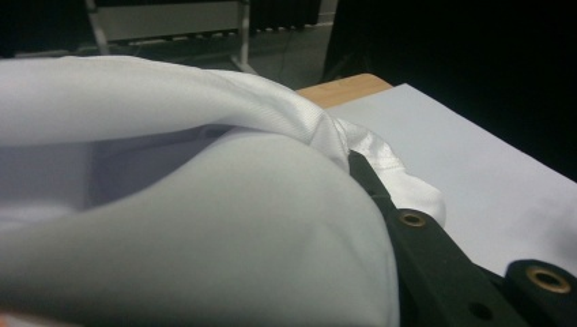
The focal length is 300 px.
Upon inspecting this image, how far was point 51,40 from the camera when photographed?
162.4 cm

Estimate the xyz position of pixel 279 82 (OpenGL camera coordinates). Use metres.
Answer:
(-0.055, 0.499, -1.811)

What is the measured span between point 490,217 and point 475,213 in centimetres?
2.0

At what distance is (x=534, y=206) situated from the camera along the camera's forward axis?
1.338 ft

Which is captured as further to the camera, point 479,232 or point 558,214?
point 558,214

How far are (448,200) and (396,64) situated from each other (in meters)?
1.068

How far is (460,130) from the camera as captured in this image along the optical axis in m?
0.526

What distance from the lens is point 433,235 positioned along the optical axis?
2.66 inches

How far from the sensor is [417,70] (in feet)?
3.883

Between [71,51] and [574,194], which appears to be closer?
[574,194]

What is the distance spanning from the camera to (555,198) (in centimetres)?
42.7

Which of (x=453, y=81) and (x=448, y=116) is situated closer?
(x=448, y=116)

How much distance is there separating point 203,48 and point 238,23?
38.8cm

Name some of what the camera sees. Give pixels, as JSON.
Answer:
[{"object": "cloth", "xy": [204, 205]}]

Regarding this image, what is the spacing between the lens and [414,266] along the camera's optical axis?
59 mm

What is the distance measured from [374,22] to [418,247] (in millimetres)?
1529

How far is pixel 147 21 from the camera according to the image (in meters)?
1.449

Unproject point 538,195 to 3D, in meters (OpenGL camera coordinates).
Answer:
(0.363, -0.046, -0.426)
